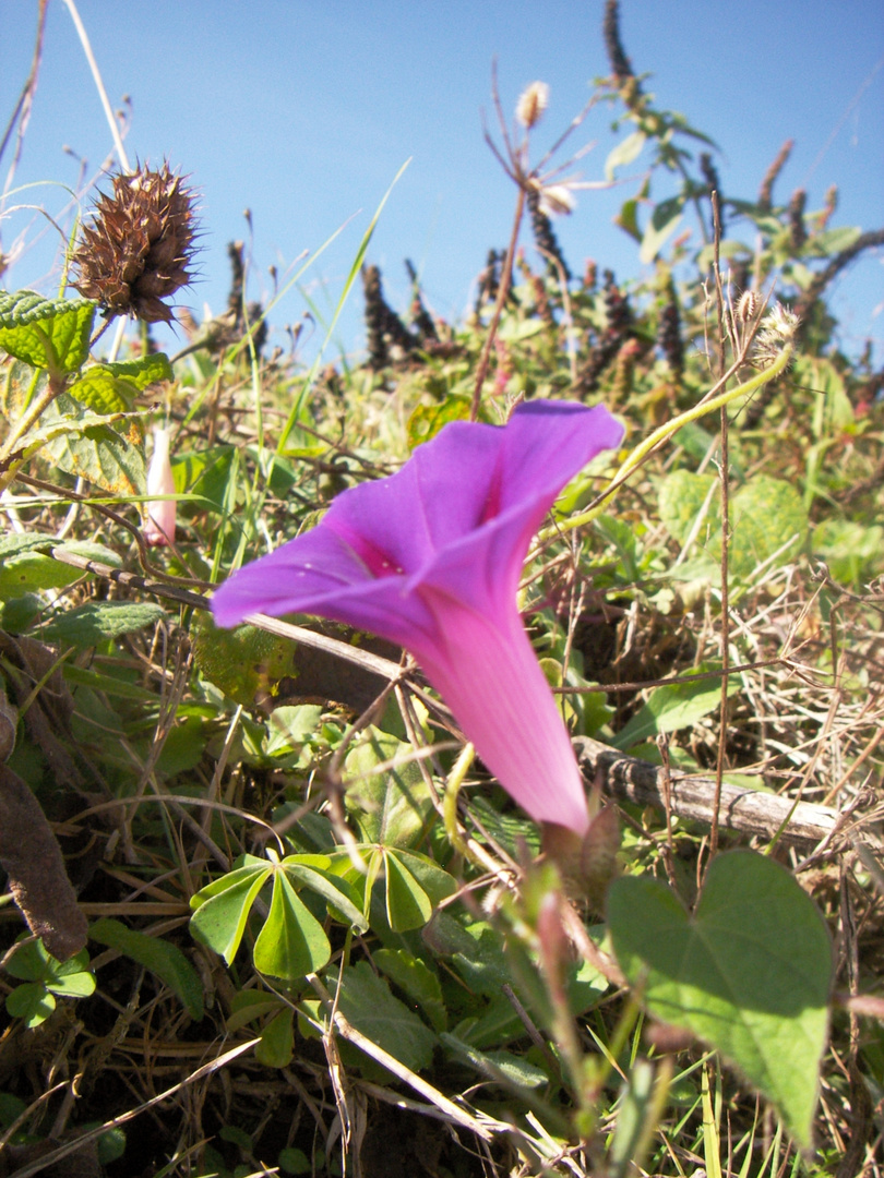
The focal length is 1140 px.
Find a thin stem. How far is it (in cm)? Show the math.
Position in the image: (723, 527)
Edges: (713, 192), (713, 856)
Apparent span = 856 - 192 = 664 px
Physical span ≈ 10.6 cm
Depth = focal length × physical span / apparent span = 1140 × 10.6 / 664 = 18.2 cm
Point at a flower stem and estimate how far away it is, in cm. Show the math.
Position in the image: (665, 436)
Edges: (540, 538), (792, 347)
Apparent span = √((792 - 540)² + (538 - 347)²) = 316 px
Physical span ≈ 5.0 cm
Depth = focal length × physical span / apparent span = 1140 × 5.0 / 316 = 18.0 cm
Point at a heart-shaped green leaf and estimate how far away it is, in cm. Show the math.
Position in the image: (736, 971)
Edges: (636, 877), (815, 1103)
Apparent span = √((815 - 636)² + (1103 - 877)²) = 288 px
Physical span ≈ 3.3 cm
Depth = focal length × physical span / apparent span = 1140 × 3.3 / 288 = 13.1 cm
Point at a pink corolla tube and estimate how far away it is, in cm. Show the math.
Position in the image: (452, 585)
Edges: (416, 451), (533, 818)
Apparent span = √((533 - 416)² + (818 - 451)²) = 385 px
Physical span ≈ 5.0 cm
Depth = focal length × physical span / apparent span = 1140 × 5.0 / 385 = 14.8 cm
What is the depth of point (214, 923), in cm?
18.1
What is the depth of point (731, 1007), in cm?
13.0
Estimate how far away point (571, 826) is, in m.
0.145
